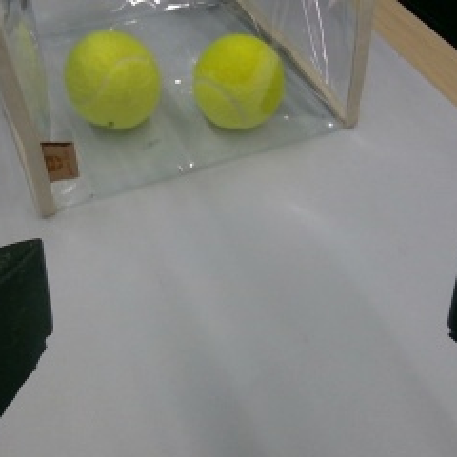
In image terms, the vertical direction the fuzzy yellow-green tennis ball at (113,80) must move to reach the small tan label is down.
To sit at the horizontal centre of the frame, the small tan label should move right.
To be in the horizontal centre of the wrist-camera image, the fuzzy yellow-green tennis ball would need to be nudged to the right.
